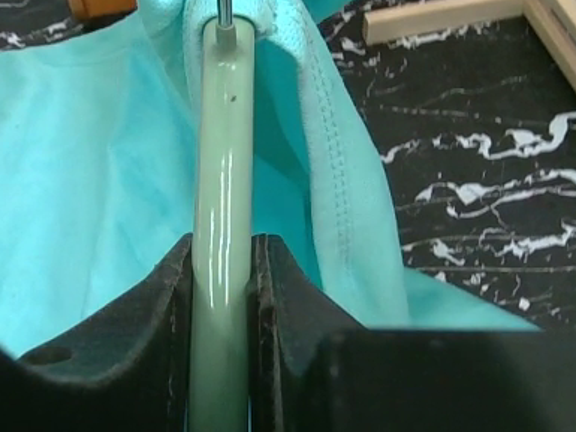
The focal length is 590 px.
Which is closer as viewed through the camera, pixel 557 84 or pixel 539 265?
pixel 539 265

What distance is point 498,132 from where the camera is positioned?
418 millimetres

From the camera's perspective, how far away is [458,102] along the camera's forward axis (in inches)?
17.05

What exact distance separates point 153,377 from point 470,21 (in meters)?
0.47

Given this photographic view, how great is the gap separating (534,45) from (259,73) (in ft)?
1.25

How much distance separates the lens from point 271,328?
0.09 meters

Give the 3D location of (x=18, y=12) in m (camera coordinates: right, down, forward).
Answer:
(-0.245, -0.185, 0.512)

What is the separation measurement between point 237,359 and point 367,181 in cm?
8.2

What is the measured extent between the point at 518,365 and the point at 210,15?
0.12 metres

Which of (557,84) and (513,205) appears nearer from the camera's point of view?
(513,205)

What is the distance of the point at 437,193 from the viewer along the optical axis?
0.40 metres

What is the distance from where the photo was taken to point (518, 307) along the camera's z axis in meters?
0.35

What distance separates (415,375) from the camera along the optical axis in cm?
3.4

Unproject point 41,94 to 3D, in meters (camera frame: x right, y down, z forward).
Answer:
(-0.195, -0.096, 0.451)

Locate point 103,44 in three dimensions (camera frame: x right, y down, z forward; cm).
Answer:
(-15.3, -14.3, 47.5)

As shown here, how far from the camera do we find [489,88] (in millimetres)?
438

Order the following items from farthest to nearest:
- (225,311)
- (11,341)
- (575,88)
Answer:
1. (575,88)
2. (11,341)
3. (225,311)

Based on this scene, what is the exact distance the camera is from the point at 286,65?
14.7 cm

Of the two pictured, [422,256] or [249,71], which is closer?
[249,71]

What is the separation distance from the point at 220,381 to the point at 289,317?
2.6 centimetres

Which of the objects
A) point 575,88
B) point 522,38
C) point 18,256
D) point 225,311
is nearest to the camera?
point 225,311

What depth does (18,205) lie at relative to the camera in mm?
400

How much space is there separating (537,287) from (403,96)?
6.53 inches
